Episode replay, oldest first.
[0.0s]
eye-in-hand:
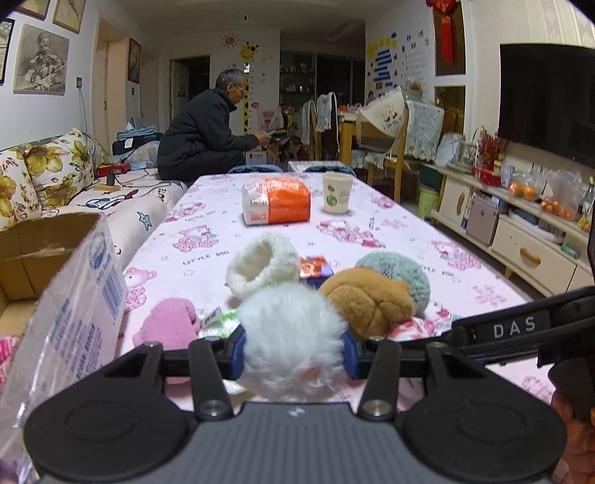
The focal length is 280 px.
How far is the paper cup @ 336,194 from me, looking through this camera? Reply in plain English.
Roughly 47.3 cm.
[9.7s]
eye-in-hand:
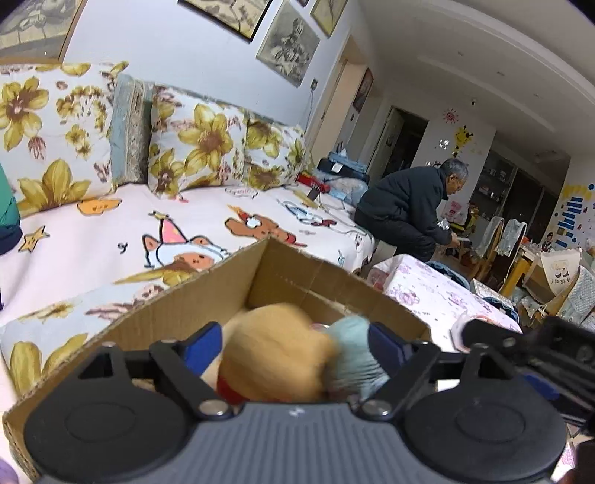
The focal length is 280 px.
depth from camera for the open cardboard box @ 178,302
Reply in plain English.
Maybe 16.1 cm.
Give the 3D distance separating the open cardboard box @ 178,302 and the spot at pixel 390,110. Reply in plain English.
I get 388.7 cm.
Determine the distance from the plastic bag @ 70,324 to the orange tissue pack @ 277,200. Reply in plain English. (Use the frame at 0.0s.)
Best guess: 34.4 cm.
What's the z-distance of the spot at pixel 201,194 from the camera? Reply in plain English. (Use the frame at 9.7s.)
It's 80.4 cm away.
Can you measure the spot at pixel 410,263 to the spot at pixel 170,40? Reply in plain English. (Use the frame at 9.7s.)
Somewhere around 108.4 cm.
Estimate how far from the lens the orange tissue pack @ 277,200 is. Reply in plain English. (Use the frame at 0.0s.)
The depth is 42.0 cm.
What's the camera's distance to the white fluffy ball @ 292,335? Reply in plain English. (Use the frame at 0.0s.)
Roughly 11.1 cm from the viewpoint.
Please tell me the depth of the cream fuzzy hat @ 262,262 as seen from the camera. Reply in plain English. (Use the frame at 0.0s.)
24.4 cm or so.
